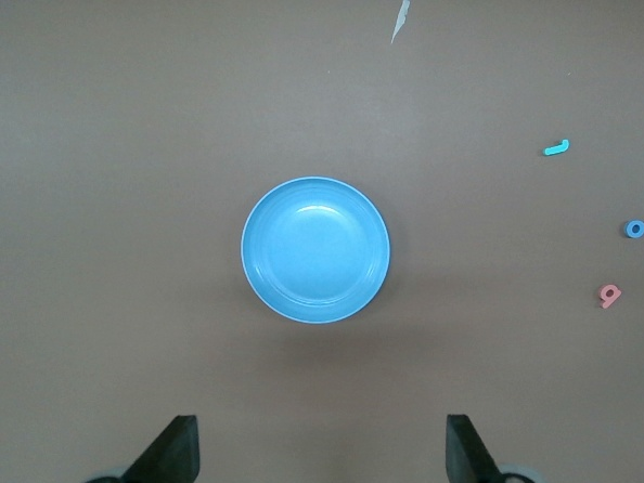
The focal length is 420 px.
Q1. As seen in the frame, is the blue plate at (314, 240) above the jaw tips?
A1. yes

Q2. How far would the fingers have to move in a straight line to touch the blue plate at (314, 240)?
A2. 42.1 cm

